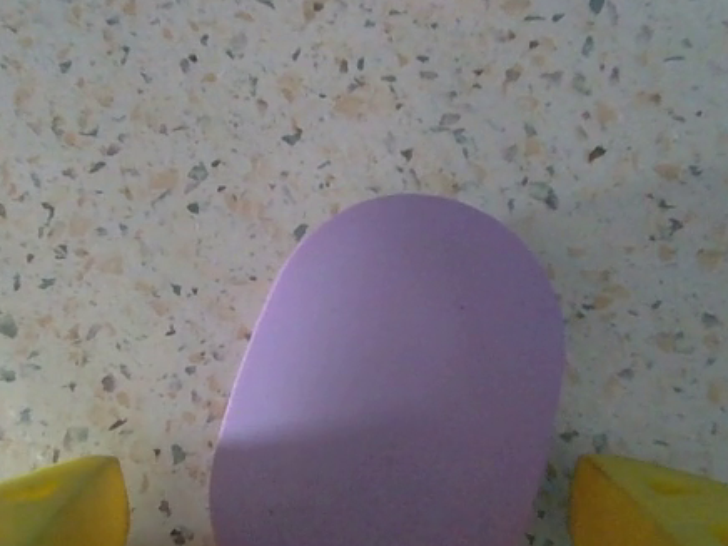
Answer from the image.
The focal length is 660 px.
Could you check if the spot at (712,368) is closer to the camera than 20 cm? Write 1 for yes and 0 for no.
1
So how far away from us is the spot at (546,112) in this picture? Measure in centimeters.
11.5 cm
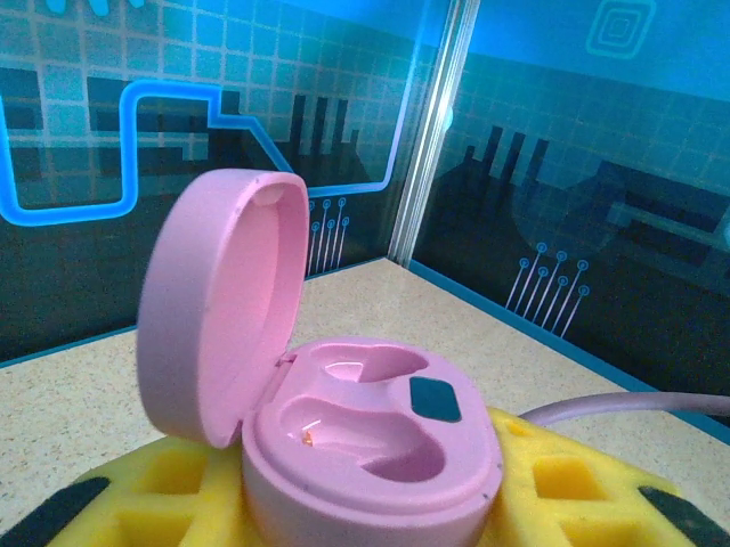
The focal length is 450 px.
Could you check if the spot at (471,372) is closer to the camera than 90 cm? Write 1 for yes and 0 for no.
1
So how far away from us is the spot at (163,139) in this picture? Measure in centimeters.
51.3 cm
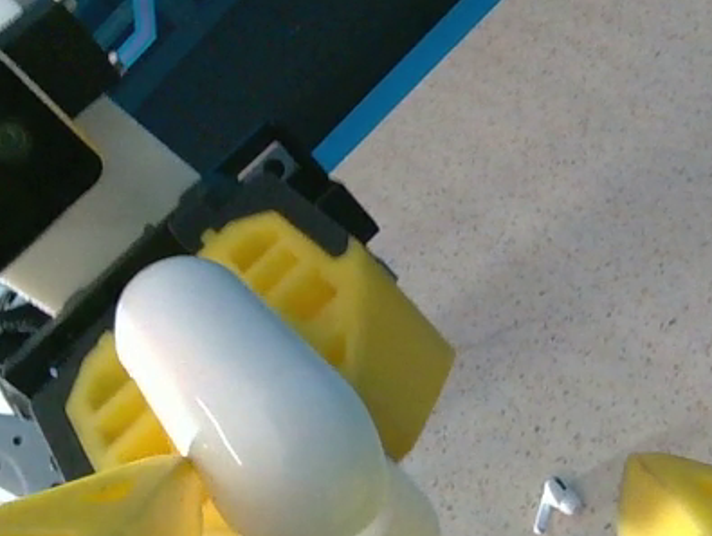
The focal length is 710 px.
Could you check if the spot at (673,147) is closer to the camera than 100 cm? Write 1 for yes and 0 for no.
1
So how far away from us is the spot at (242,17) in this picture? Measure in centimeters.
70.1 cm
